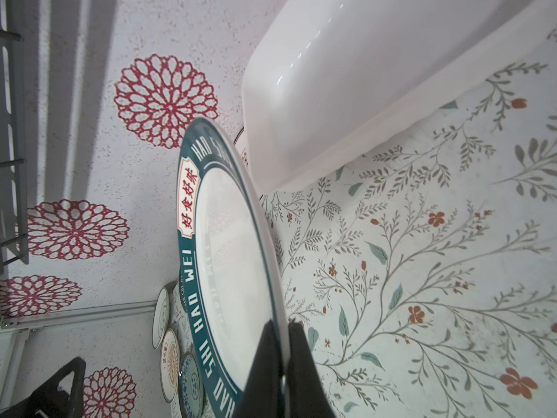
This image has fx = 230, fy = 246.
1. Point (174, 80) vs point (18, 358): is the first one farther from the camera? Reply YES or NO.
NO
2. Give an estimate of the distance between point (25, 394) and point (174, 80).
84.2 centimeters
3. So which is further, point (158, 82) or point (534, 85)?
point (158, 82)
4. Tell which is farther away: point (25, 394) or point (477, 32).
point (25, 394)
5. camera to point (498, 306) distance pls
18.4 centimeters
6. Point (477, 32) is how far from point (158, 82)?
43.5 centimeters
